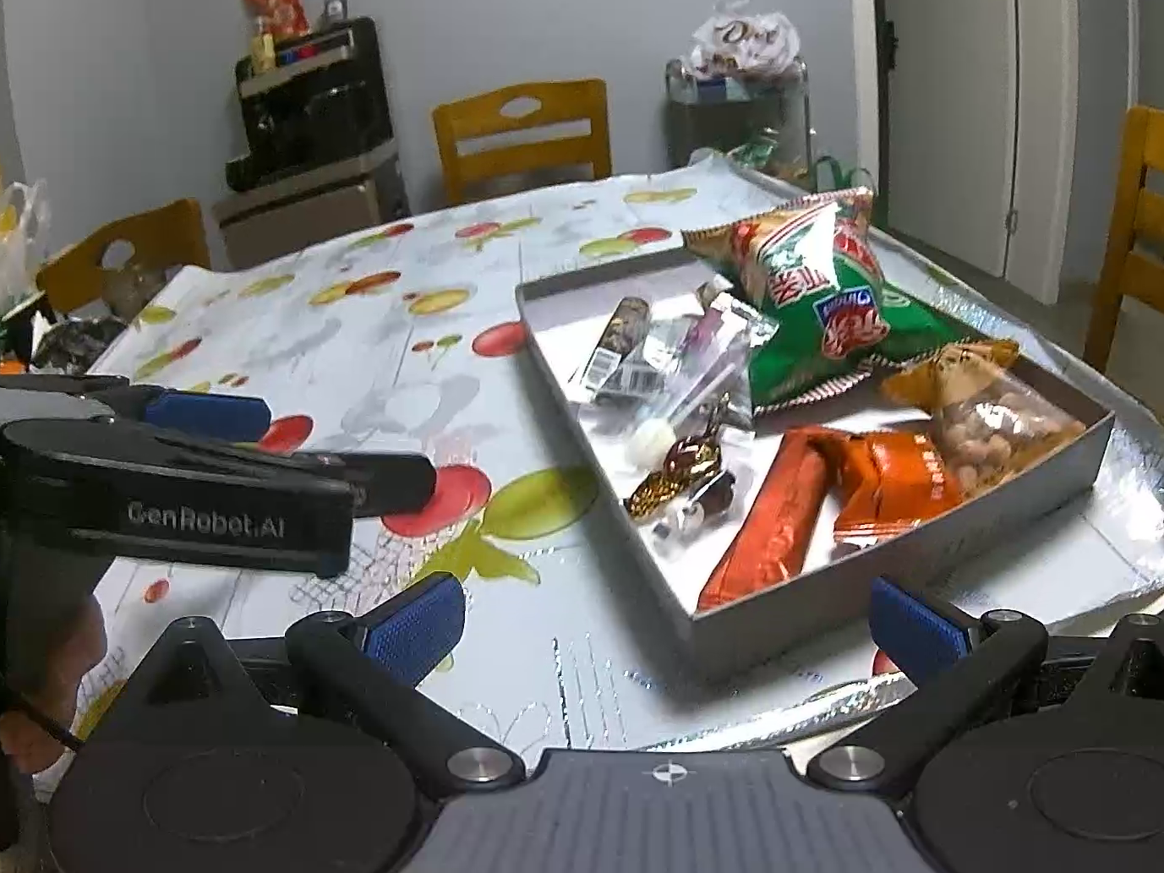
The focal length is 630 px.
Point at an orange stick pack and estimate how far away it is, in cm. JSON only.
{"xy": [765, 531], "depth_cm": 22.2}
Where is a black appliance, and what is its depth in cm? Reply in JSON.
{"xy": [315, 92], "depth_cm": 120.7}
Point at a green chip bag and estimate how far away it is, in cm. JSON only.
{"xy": [824, 303], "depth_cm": 28.3}
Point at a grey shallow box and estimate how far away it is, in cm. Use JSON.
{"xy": [855, 571], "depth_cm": 18.2}
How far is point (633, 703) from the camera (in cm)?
18.2
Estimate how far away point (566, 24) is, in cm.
135.4
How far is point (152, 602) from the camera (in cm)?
22.5
